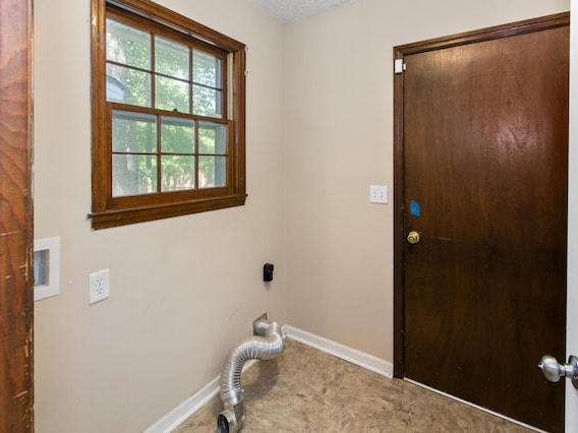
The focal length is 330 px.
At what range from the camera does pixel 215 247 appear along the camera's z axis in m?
2.03

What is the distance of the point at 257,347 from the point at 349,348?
764 mm

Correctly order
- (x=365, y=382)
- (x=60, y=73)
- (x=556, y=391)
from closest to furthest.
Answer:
(x=60, y=73), (x=556, y=391), (x=365, y=382)

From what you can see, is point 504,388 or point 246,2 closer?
point 504,388

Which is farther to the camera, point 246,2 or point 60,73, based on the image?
point 246,2

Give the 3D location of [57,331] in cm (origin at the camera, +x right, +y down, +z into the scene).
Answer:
(-91, 46, 134)

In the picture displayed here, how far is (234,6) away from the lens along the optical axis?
205 centimetres

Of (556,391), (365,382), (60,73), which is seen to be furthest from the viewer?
(365,382)

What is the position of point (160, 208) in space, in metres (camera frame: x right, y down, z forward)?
(-0.65, -0.04, 1.69)

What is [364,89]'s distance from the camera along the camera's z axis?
2135 mm

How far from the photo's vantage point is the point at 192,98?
189 cm

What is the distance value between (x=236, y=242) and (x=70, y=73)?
1.24 metres

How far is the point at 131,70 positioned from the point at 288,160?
4.07 feet

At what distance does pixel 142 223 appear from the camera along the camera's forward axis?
64.2 inches

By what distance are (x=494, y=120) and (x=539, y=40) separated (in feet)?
1.35

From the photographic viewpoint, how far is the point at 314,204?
245 cm

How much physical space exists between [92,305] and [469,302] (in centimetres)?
194

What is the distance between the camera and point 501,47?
167 centimetres

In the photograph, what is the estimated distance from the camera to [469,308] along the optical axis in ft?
6.11

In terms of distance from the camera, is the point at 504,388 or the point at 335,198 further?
the point at 335,198

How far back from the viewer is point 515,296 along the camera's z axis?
5.66 feet

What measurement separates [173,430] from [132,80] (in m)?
1.79

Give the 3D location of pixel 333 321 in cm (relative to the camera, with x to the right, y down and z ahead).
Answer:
(33, 78, 244)
